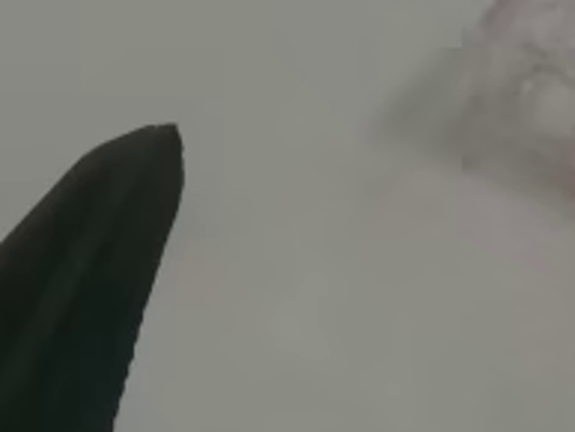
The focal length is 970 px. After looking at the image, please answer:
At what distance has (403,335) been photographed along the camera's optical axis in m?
0.337

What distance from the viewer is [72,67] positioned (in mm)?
442

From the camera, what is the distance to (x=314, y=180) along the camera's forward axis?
388 millimetres

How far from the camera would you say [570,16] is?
1.400ft

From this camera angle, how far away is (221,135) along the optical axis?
0.408 m

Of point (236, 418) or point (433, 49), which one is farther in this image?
point (433, 49)

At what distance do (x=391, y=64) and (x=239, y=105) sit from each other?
0.227 feet

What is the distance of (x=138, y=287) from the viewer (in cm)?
11.2

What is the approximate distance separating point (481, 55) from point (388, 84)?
0.045m

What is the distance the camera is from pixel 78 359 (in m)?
0.097

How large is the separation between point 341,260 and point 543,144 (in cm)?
9.9

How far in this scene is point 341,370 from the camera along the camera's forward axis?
0.331 meters

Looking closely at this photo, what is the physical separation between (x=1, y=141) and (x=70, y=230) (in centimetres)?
32.6

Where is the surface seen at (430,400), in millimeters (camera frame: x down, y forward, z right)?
(62, 320, 48)

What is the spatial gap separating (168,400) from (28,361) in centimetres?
24.8

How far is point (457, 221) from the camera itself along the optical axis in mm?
368

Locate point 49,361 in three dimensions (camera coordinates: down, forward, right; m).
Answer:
(0.013, 0.091, -0.021)

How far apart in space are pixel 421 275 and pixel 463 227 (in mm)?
28

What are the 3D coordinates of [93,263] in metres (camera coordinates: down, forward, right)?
(0.005, 0.100, -0.019)
